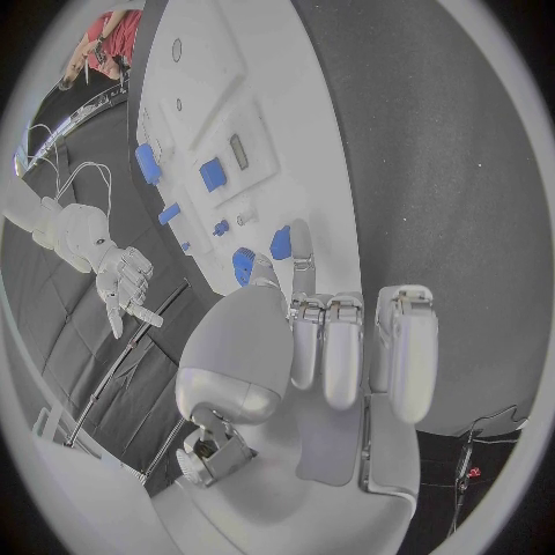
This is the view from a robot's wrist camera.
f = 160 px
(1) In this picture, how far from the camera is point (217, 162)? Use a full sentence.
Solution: The picture puts point (217, 162) at a depth of 12.8 centimetres.
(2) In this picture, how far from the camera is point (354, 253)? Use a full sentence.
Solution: The picture puts point (354, 253) at a depth of 11.5 centimetres.
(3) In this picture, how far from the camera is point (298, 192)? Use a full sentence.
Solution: The picture puts point (298, 192) at a depth of 11.4 centimetres.
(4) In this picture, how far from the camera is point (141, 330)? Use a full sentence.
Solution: The picture puts point (141, 330) at a depth of 50.2 centimetres.
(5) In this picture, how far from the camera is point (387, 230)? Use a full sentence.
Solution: The picture puts point (387, 230) at a depth of 9.3 centimetres.
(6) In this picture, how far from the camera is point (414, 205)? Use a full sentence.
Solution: The picture puts point (414, 205) at a depth of 7.3 centimetres.
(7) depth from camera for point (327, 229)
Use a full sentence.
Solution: The picture puts point (327, 229) at a depth of 11.7 centimetres.
